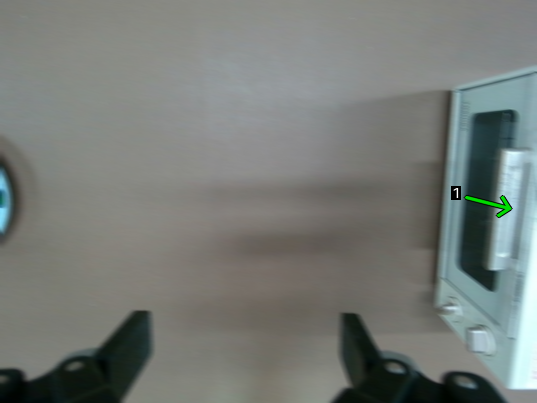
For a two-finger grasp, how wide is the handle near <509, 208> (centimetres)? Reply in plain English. About 2.7 centimeters across.
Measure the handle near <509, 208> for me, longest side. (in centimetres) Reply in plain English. It comes to about 13.5 centimeters.
